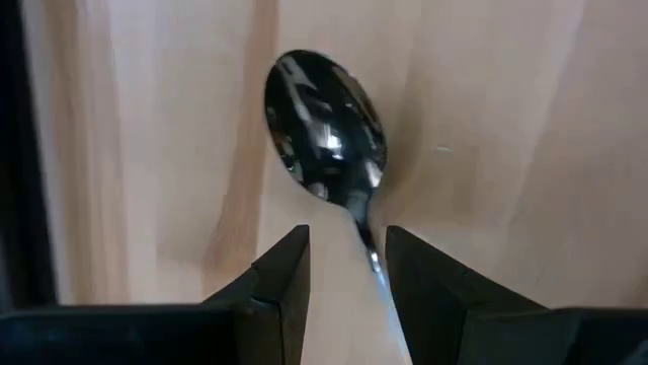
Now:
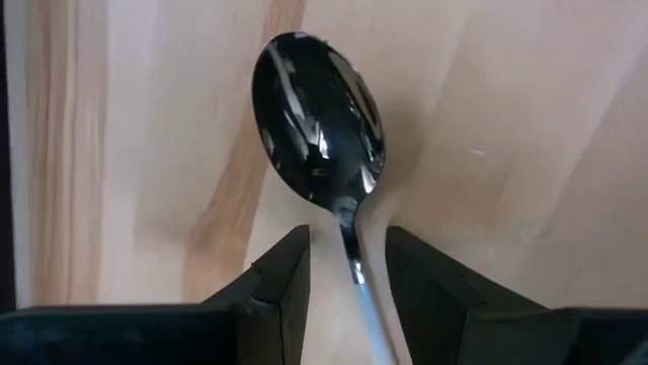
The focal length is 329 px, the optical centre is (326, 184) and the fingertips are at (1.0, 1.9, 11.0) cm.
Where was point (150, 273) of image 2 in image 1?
[174, 293]
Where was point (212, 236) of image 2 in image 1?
[223, 254]
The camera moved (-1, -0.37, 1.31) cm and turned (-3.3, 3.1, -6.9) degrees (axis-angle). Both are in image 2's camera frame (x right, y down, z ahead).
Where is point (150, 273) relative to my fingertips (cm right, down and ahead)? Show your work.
Match in image 1: (174, 293)
Lens distortion: small
Without the rotation = (174, 293) rotated by (3.3, -3.1, 6.9) degrees = (143, 255)
Shift in y = 255 - 273 = -18 px
Pixels from centre = 255 - 184 = 71 px
Depth = (focal length × move down - pixels from centre × move ahead) / shift = (329 × (-0.37) - 71 × 1.31) / (-18) = (-121.73 - 93.01) / (-18) = -214.74 / (-18) = 11.9 cm
Right of the camera = (x - centre x) × depth / focal length = (150 - 326) × 11.9 / 329 = -6.4 cm
Down from the camera = (y - centre y) × depth / focal length = (273 - 184) × 11.9 / 329 = 3.2 cm
From the fingertips = (right, down, depth) - fingertips = (-6.4, 3.2, 11.9) - (1.0, 1.9, 11.0) = (-7.4, 1.3, 0.9) cm
If I closed now, would that point be between the fingertips? no
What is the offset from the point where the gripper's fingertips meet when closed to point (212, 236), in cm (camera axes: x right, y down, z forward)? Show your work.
Match in image 1: (223, 254)
Lens distortion: small
Without the rotation = (223, 254) rotated by (3.3, -3.1, 6.9) degrees = (198, 222)
Shift in x = 198 - 212 = -14 px
Pixels from centre = 198 - 326 = -128 px
Depth = (focal length × move right - pixels from centre × move ahead) / shift = (329 × (-1) - (-128) × 1.31) / (-14) = (-329 - (-167.68)) / (-14) = -161.32 / (-14) = 11.5 cm
Right of the camera = (x - centre x) × depth / focal length = (212 - 326) × 11.5 / 329 = -4.0 cm
Down from the camera = (y - centre y) × depth / focal length = (236 - 184) × 11.5 / 329 = 1.8 cm
From the fingertips = (right, down, depth) - fingertips = (-4.0, 1.8, 11.5) - (1.0, 1.9, 11.0) = (-5.0, -0.1, 0.5) cm
If I closed now, would that point be between the fingertips? no
